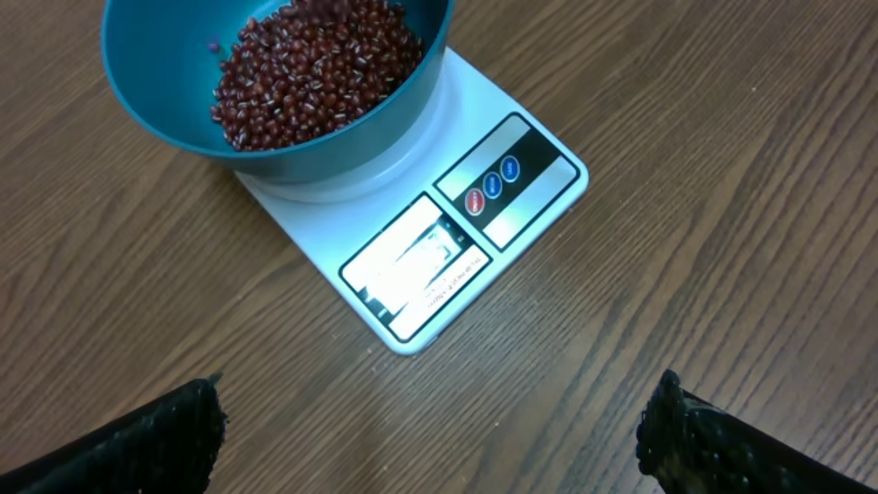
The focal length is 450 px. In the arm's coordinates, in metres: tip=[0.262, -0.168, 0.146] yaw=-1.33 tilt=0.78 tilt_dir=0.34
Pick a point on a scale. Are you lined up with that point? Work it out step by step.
Scale: at (416, 225)
Spot straight below the gripper: (467, 400)
Offset right in the image ≈ -0.027 m
Offset up in the image ≈ 0.093 m
Image right, in the arm's axes = (cos(yaw), sin(yaw)) = (cos(-1.33), sin(-1.33)) = (0.238, -0.971)
Image up, in the arm's axes = (-sin(yaw), cos(yaw)) = (0.971, 0.238)
Move = offset right · image right + offset up · image up = -0.027 · (0.238, -0.971) + 0.093 · (0.971, 0.238) = (0.084, 0.048) m
Target = tip + move = (0.262, -0.168) + (0.084, 0.048) = (0.346, -0.120) m
Distance to move = √(0.084² + 0.048²) = 0.097 m
Lined up (within 0.02 m)? 0.097 ≥ 0.02, so no
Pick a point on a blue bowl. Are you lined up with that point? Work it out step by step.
Blue bowl: at (157, 32)
Spot straight below the gripper: (467, 400)
Offset right in the image ≈ -0.154 m
Offset up in the image ≈ 0.179 m
Image right, in the arm's axes = (cos(yaw), sin(yaw)) = (cos(-1.33), sin(-1.33)) = (0.238, -0.971)
Image up, in the arm's axes = (-sin(yaw), cos(yaw)) = (0.971, 0.238)
Move = offset right · image right + offset up · image up = -0.154 · (0.238, -0.971) + 0.179 · (0.971, 0.238) = (0.137, 0.192) m
Target = tip + move = (0.262, -0.168) + (0.137, 0.192) = (0.399, 0.024) m
Distance to move = √(0.137² + 0.192²) = 0.236 m
Lined up (within 0.02 m)? 0.236 ≥ 0.02, so no
